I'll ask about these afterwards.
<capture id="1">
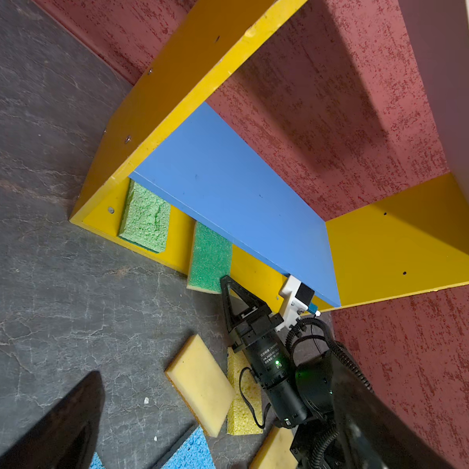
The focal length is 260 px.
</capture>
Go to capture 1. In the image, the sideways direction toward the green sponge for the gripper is left.
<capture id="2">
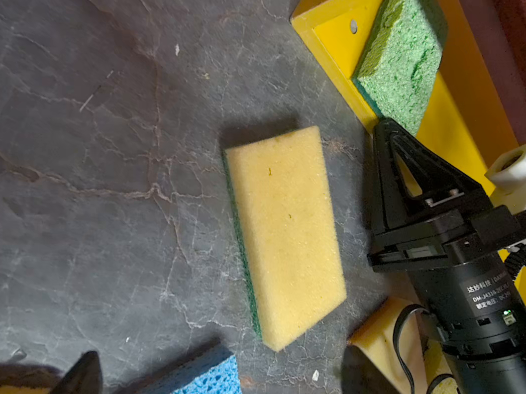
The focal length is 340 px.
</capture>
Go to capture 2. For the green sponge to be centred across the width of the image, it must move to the left.
